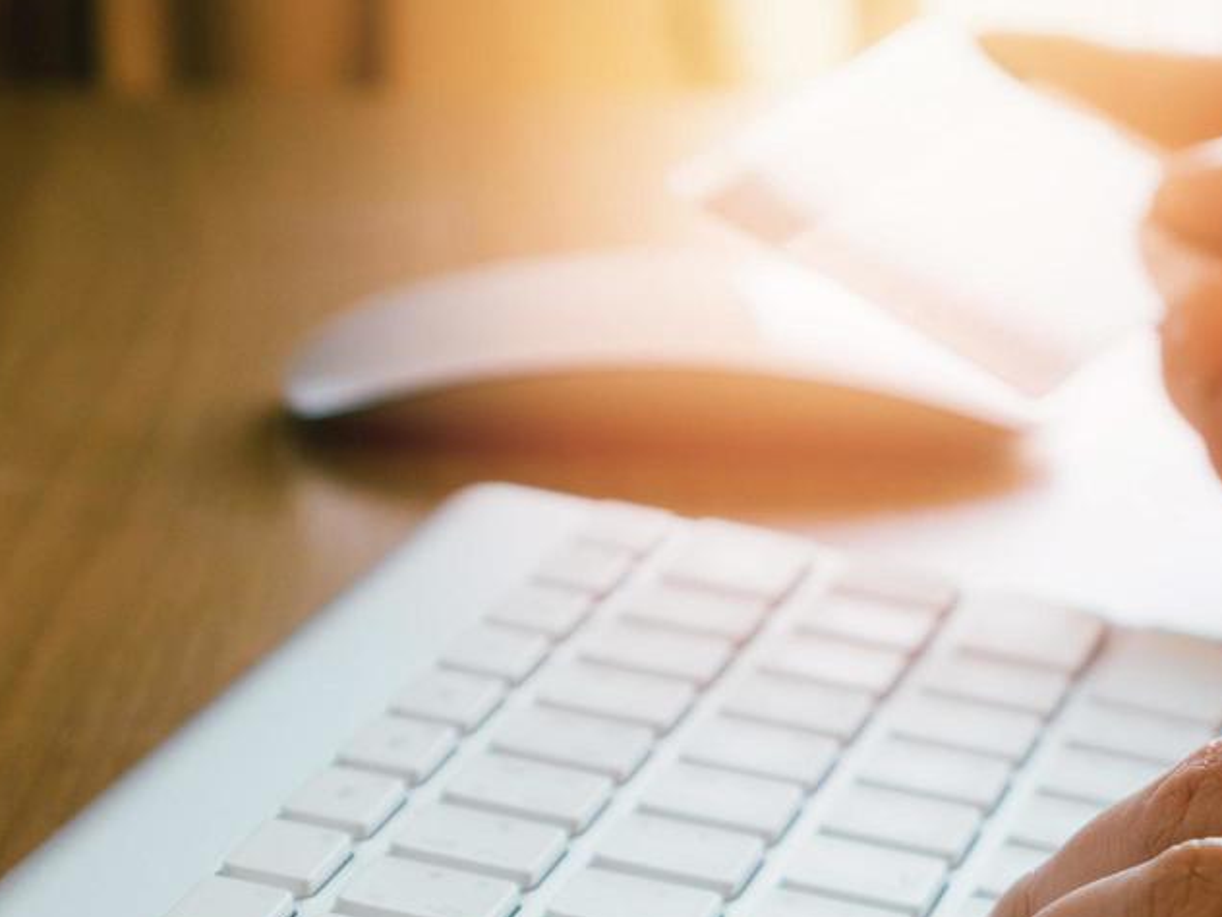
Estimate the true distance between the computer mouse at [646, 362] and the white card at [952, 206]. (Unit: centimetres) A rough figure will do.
I get 5 cm.
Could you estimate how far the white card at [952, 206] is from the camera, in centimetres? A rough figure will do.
The white card at [952, 206] sits about 53 cm away.
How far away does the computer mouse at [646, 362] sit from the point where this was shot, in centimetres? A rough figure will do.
Looks like 53 cm.
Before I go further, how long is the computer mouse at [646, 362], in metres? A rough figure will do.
Somewhere around 0.10 m.
